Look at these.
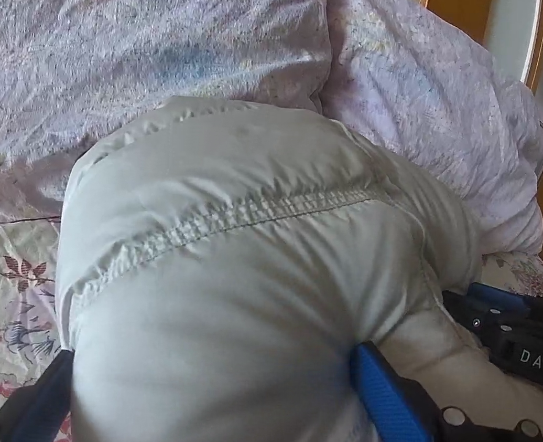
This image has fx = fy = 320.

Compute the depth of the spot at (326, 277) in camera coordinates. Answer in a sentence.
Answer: The camera is separated from the spot at (326, 277) by 10.6 centimetres.
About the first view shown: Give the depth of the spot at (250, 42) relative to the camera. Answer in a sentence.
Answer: The spot at (250, 42) has a depth from the camera of 25.8 centimetres.
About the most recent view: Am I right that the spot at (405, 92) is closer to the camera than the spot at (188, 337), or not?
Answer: No.
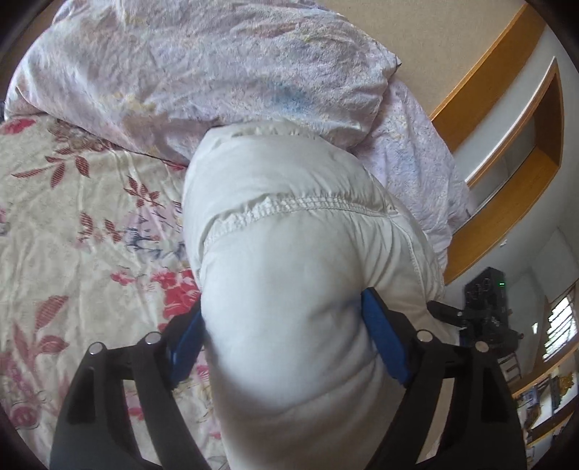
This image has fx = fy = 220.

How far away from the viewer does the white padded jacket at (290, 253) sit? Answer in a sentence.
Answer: The depth of the white padded jacket at (290, 253) is 10.0 centimetres.
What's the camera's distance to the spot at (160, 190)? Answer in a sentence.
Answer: The camera sees the spot at (160, 190) at a depth of 20.7 centimetres.
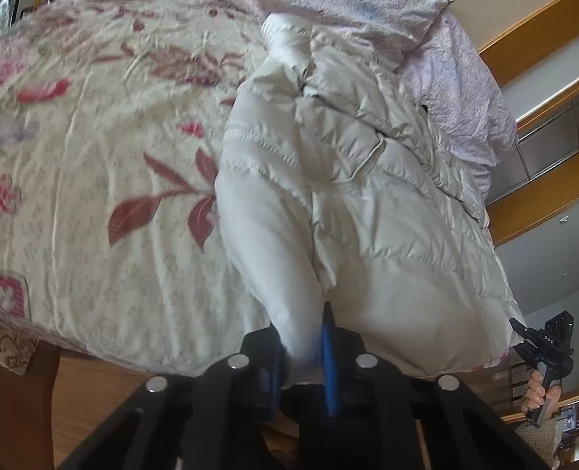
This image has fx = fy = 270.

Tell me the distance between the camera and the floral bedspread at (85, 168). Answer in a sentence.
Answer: The range from the camera to the floral bedspread at (85, 168) is 11.6 centimetres.
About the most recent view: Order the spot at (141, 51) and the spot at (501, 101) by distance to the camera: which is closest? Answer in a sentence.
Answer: In the comparison between the spot at (141, 51) and the spot at (501, 101), the closer to the camera is the spot at (141, 51).
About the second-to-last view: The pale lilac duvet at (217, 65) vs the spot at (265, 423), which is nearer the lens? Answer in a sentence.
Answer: Of the pale lilac duvet at (217, 65) and the spot at (265, 423), the shallower in depth is the spot at (265, 423).
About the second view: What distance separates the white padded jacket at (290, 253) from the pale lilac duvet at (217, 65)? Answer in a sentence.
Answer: Measured point to point, the white padded jacket at (290, 253) and the pale lilac duvet at (217, 65) are 25.5 centimetres apart.
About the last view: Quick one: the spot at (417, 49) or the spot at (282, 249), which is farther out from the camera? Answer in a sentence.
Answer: As for the spot at (282, 249) and the spot at (417, 49), the farther away is the spot at (417, 49).
